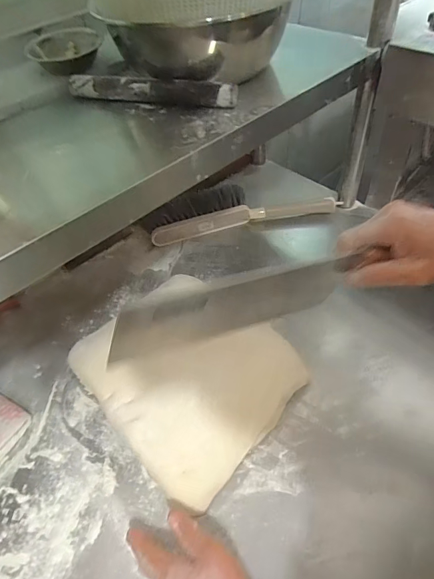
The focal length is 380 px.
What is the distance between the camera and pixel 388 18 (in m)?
0.553

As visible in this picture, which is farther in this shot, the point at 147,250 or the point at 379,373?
the point at 147,250

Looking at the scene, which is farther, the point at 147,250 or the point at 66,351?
the point at 147,250

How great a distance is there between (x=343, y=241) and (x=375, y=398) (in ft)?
0.958

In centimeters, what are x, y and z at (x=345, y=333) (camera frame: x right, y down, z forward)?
(20.1, 6.8, 59.4)

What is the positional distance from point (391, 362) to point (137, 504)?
394 mm

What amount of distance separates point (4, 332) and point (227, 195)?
1.580 feet

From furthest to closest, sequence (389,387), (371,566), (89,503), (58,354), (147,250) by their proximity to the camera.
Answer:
(147,250), (58,354), (389,387), (89,503), (371,566)

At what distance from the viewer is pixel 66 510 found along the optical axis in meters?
0.460

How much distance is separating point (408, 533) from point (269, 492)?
15.6cm

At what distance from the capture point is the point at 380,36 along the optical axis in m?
0.566

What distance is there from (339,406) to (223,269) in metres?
0.310

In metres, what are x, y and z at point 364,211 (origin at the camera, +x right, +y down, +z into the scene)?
(0.300, -0.159, 0.774)

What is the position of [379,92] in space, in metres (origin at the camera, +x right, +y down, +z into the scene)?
(0.240, -0.292, 0.562)

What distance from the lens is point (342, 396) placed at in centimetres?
52.8

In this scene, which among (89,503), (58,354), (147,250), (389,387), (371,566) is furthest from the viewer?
(147,250)

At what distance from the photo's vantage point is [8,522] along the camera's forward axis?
1.496ft

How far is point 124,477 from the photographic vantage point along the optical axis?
0.477 m

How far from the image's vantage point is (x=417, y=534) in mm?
420

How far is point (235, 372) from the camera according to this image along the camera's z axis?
0.495 meters

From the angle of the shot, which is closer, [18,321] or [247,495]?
[247,495]

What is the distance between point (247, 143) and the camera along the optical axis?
0.474m

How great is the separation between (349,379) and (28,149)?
1.967 ft
